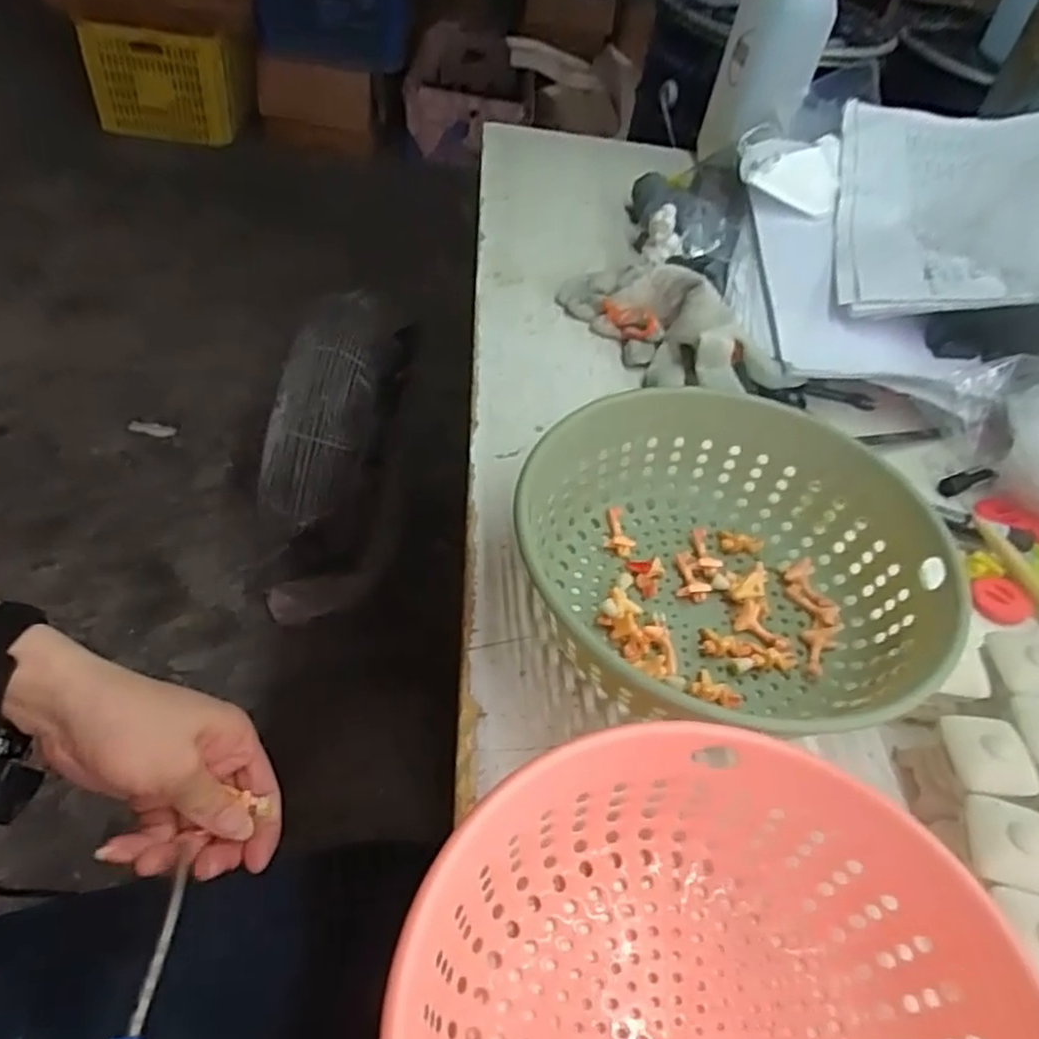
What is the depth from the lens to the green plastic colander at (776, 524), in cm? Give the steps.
Edge pixels: (522, 562), (960, 562)
Real size parallel to the image plane ≈ 24.6 cm
Size in pixels = 960 - 522 = 438 px
Focal length ≈ 760 px
Distance = focal length × real size / size in pixels = 760 × 24.6 / 438 = 42.7 cm
